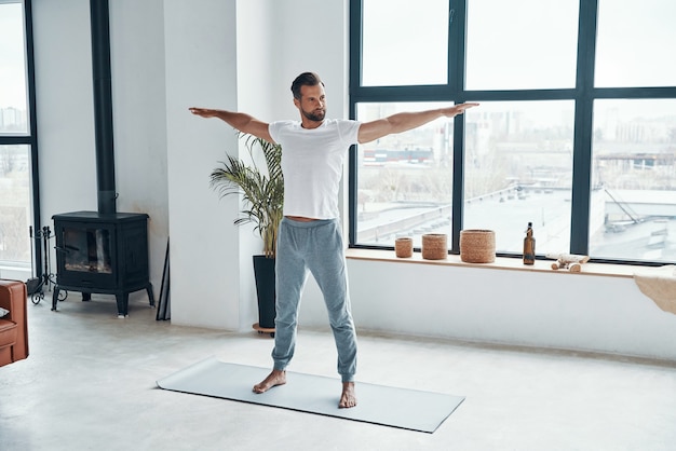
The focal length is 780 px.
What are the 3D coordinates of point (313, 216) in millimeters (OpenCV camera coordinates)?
(-119, -45, 3850)

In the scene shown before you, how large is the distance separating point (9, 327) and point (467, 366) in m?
2.54

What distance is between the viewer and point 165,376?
174 inches

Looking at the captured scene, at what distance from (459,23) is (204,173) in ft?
6.70

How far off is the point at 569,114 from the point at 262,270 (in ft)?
7.49

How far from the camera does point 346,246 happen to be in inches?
228

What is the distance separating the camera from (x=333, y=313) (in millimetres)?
3902

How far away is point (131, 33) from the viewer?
619 cm

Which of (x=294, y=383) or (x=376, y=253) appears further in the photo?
(x=376, y=253)

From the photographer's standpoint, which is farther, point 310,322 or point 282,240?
point 310,322

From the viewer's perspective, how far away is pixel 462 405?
396cm

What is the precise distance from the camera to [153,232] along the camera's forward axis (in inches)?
247

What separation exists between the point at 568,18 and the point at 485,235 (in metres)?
1.51

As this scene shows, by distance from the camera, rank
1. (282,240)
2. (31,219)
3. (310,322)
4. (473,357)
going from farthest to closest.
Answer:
(31,219)
(310,322)
(473,357)
(282,240)

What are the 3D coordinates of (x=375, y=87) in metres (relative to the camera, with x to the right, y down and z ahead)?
(0.27, -0.99, 5.64)

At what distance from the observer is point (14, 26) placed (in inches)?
265

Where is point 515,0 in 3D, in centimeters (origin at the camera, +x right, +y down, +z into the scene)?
(118, -150, 523)

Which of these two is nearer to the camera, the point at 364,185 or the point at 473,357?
the point at 473,357

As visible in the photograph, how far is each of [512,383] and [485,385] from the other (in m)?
0.16

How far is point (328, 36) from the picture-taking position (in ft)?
18.3

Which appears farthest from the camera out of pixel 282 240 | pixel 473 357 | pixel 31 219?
pixel 31 219

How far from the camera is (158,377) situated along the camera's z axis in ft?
14.5

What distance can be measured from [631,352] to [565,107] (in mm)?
1633
